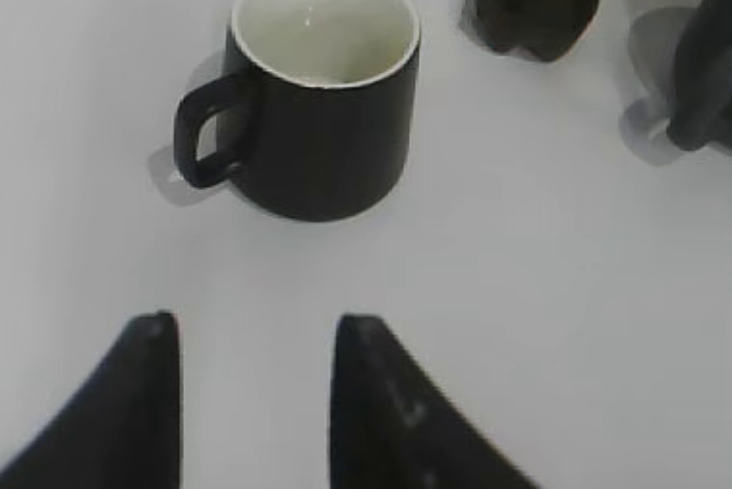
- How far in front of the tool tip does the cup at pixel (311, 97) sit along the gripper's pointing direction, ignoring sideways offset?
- 25.0 centimetres along the approach axis.
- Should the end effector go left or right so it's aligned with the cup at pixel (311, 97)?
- My answer: right.
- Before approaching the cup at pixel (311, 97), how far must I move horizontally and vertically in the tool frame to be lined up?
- Shift 2.6 centimetres right and 4.4 centimetres down.
